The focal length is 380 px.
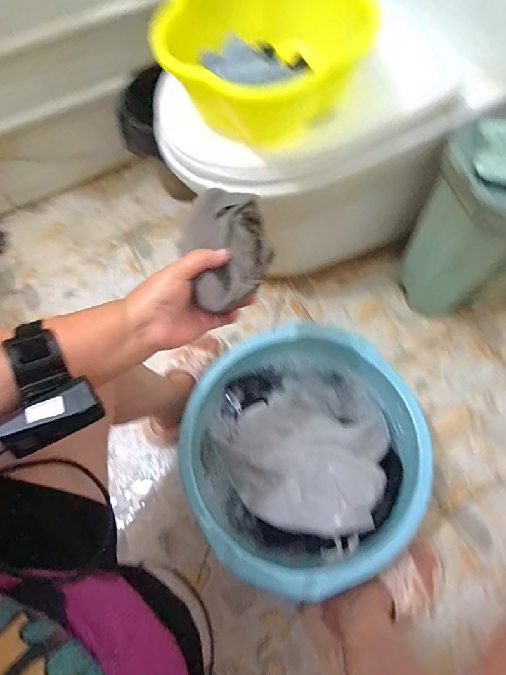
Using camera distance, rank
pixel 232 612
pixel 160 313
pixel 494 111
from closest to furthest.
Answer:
pixel 160 313 → pixel 494 111 → pixel 232 612

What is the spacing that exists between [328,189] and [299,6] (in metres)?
0.267

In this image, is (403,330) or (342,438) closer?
(342,438)

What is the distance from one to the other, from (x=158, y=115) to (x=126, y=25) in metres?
0.396

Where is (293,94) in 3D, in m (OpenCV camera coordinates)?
(0.047, -0.278, 0.437)

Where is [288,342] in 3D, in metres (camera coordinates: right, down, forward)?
(0.065, 0.009, 0.712)

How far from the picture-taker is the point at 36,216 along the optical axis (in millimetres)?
1011

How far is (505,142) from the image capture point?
0.561 meters

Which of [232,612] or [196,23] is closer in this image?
[196,23]

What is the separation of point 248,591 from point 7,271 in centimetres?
94.2

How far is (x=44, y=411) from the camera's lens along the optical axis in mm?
277

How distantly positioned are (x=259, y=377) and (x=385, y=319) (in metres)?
0.364

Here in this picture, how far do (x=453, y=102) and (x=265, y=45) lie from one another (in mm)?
292

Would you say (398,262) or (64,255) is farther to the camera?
(64,255)

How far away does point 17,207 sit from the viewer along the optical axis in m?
1.036

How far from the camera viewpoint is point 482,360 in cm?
82.8

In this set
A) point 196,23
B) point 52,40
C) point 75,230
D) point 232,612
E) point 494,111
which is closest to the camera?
point 196,23

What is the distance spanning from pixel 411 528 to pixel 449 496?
0.224 meters

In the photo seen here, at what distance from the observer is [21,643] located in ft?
0.648

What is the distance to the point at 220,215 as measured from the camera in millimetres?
372

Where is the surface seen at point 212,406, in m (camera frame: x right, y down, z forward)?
(-0.075, 0.129, 0.712)

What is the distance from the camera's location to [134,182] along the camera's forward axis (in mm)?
1098

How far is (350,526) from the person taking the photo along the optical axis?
576mm
